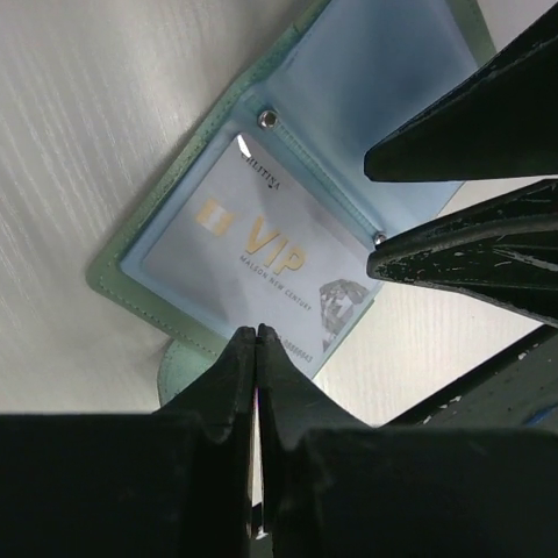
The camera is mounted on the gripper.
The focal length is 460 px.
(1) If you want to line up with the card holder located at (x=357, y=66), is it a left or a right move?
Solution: My answer: right.
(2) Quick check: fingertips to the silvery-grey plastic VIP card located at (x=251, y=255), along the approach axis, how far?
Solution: 2.7 cm or so.
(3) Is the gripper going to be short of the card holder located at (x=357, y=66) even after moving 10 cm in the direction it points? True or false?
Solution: false
